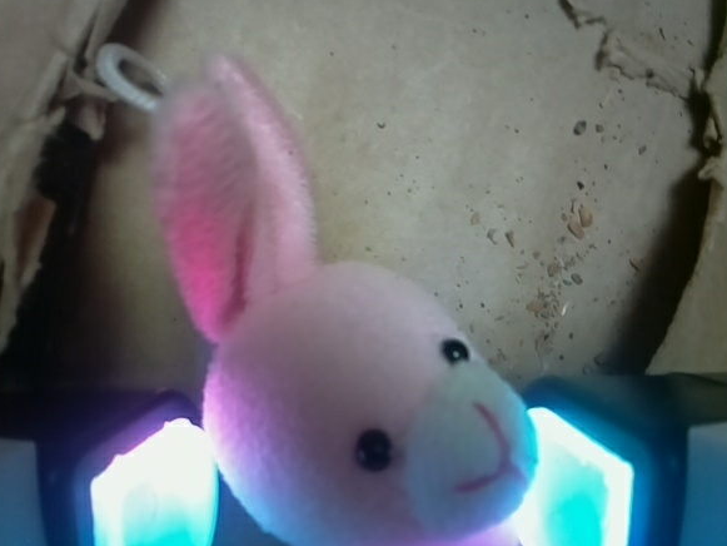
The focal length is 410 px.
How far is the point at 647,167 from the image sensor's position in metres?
0.081

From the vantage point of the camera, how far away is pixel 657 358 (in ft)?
0.274

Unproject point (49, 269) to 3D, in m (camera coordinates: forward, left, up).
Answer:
(0.064, 0.052, 0.001)

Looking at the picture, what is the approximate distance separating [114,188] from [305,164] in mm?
32

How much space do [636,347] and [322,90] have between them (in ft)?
0.265

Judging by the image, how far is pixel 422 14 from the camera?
6.9 centimetres

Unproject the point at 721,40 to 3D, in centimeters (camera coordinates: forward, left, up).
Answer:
(8.0, -7.7, 4.9)

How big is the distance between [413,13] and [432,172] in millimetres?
27

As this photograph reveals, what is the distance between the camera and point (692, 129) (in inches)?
3.20

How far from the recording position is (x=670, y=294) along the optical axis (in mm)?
86

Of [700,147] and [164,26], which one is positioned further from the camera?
[700,147]

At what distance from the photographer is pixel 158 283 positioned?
0.223 feet

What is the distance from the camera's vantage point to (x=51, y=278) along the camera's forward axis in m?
0.064

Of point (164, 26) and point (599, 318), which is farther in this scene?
point (599, 318)

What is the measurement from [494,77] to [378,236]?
3.5 cm

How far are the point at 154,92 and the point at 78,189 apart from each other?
2.0 cm

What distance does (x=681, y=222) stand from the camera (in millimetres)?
84

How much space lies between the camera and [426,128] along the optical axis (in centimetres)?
7.2

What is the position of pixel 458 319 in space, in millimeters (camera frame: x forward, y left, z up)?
(78, -18, -9)

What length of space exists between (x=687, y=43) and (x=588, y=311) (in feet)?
0.194

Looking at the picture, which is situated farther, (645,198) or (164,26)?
(645,198)
